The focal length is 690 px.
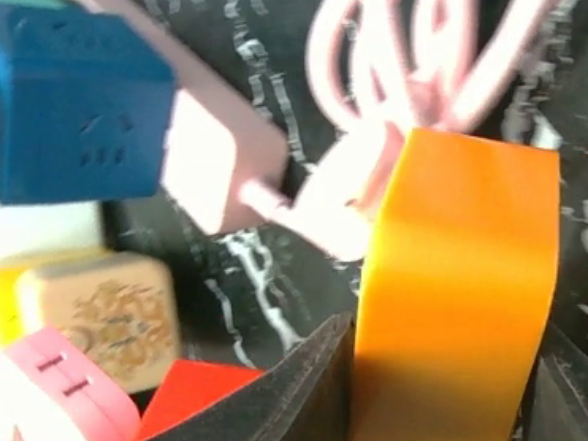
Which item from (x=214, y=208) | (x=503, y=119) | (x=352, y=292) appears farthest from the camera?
(x=214, y=208)

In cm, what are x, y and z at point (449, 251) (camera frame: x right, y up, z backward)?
(2.5, -0.5, -10.7)

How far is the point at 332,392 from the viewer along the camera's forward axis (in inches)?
4.44

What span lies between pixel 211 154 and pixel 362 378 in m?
0.166

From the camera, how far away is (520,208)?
11.3 centimetres

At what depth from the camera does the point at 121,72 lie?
276mm

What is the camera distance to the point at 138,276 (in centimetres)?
31.7

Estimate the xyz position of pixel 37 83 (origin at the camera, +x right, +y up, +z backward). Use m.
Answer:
(-0.085, 0.047, -0.259)

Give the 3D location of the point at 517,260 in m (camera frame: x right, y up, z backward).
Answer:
(0.035, -0.006, -0.105)

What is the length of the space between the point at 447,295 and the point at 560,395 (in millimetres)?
24

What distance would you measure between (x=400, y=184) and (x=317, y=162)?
0.147 meters

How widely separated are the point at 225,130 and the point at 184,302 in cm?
13.4

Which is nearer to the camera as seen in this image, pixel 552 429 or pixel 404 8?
pixel 552 429

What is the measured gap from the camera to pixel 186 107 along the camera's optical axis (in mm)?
283

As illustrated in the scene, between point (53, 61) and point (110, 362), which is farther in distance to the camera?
point (110, 362)

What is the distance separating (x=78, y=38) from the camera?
28.4 centimetres

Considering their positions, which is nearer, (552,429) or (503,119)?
(552,429)

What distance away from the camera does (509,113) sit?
18.6 centimetres

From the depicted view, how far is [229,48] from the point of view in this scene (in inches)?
12.01

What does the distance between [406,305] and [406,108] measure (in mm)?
68

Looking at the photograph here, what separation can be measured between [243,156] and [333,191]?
9.3 centimetres

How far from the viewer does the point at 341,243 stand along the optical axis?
175 millimetres

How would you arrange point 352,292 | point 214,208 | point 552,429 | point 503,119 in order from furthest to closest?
point 214,208 → point 352,292 → point 503,119 → point 552,429
